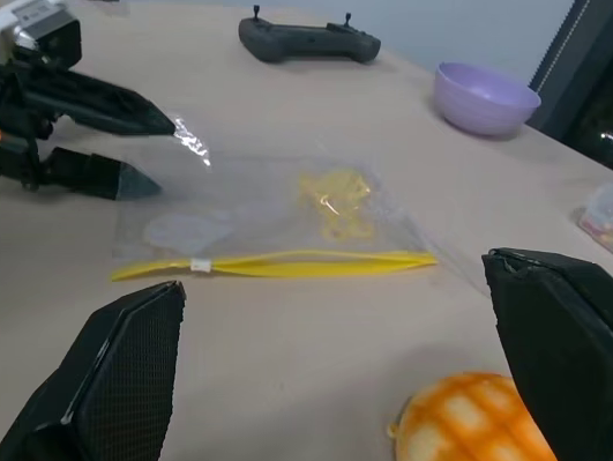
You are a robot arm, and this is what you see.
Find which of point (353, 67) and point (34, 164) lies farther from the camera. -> point (353, 67)
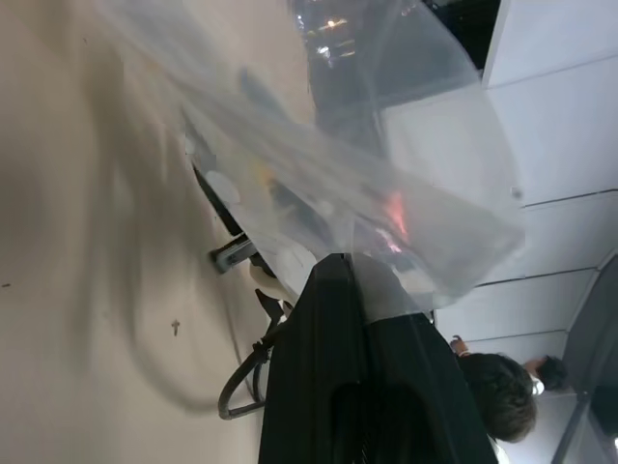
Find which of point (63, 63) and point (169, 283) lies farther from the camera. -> point (169, 283)
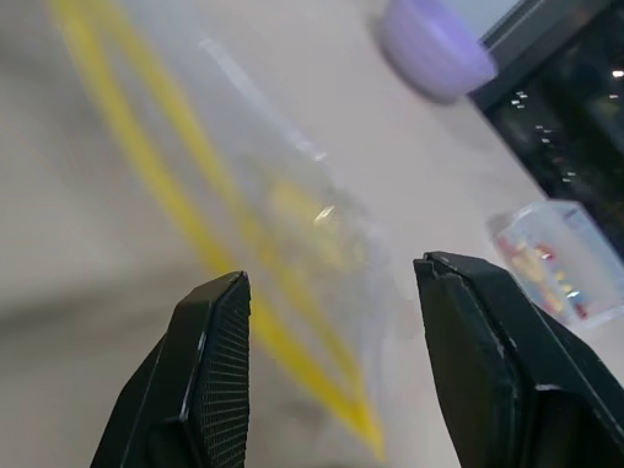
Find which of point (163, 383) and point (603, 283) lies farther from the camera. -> point (603, 283)
